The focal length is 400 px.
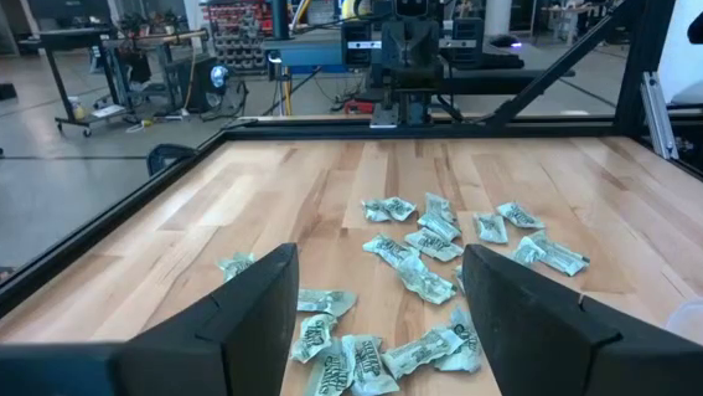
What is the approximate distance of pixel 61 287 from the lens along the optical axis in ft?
1.110

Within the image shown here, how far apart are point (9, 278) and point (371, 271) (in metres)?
0.300

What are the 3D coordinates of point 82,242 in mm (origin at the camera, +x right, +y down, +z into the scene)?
(-254, 42, 372)

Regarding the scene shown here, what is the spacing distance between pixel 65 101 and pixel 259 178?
11.608ft

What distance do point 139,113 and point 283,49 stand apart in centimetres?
276.4

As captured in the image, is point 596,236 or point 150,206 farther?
point 150,206

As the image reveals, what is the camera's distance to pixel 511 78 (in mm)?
965

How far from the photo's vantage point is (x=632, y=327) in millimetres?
64

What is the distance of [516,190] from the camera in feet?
1.616

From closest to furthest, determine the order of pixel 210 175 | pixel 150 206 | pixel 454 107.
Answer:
pixel 150 206, pixel 210 175, pixel 454 107

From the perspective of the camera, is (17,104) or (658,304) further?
(17,104)

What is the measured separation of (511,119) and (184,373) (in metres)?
0.747

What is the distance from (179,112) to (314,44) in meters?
2.621

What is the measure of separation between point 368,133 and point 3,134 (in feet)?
11.516

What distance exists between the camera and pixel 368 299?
0.324m

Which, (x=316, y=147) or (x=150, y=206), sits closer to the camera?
(x=150, y=206)

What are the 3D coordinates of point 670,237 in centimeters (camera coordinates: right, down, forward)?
(31.3, 3.9, 39.5)

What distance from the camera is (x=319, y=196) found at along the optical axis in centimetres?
48.8

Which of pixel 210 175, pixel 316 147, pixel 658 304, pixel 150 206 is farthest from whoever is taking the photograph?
pixel 316 147

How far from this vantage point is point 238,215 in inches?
17.68

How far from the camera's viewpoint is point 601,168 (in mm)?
535

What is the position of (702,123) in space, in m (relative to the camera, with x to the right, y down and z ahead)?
(0.564, -0.120, 0.645)

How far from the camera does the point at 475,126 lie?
690mm
